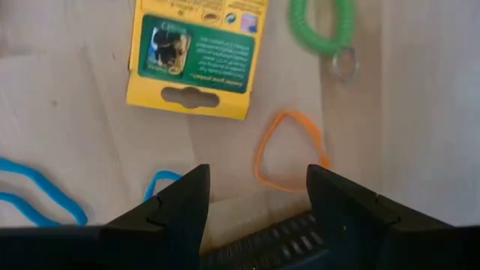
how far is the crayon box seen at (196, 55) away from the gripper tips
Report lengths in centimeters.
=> 7.7 centimeters.
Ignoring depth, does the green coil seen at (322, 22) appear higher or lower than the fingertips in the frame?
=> Higher.
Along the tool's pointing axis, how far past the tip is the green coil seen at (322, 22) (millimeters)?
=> 76 millimeters.
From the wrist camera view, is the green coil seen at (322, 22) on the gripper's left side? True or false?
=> False.
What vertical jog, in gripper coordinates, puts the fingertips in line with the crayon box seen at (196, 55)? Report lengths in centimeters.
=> Up by 4.9 centimeters.
